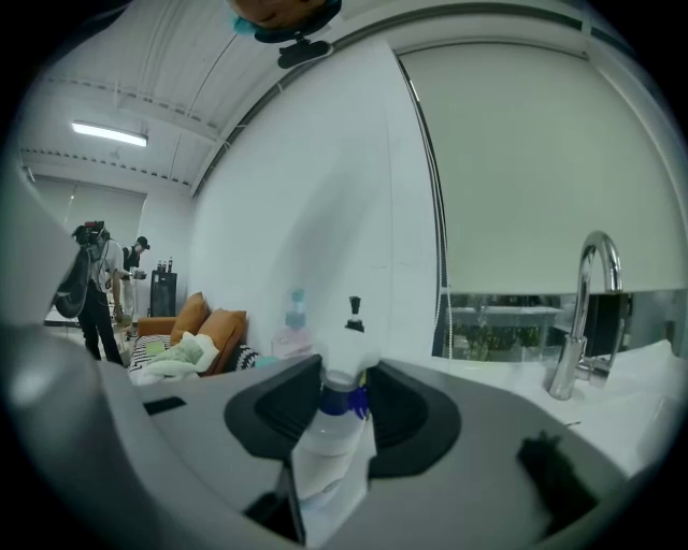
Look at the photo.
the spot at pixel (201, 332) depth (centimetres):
63.3
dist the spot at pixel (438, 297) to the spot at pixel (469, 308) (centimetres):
20.1
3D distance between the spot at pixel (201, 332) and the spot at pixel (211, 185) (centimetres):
210.4
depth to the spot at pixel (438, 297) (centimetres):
30.3
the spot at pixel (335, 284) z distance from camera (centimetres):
42.2
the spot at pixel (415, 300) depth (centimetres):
31.8
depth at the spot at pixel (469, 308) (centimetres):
40.1
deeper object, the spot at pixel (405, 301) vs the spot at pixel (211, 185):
spot at pixel (211, 185)
